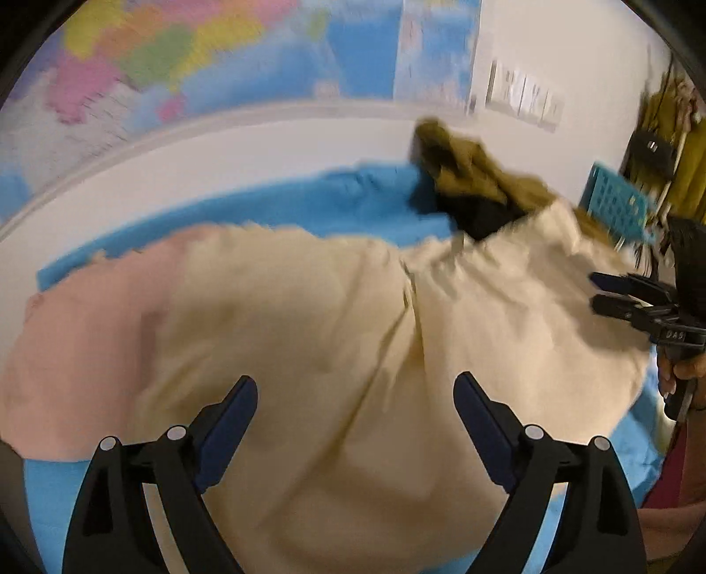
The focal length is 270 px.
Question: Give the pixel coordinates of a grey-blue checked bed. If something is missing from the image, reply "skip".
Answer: skip

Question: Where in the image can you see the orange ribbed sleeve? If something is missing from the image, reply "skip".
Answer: skip

Question: distance camera the olive garment at (477, 172)
I need it in m. Leave out the unit. If something is missing from the image, reply "skip".
Answer: 0.326

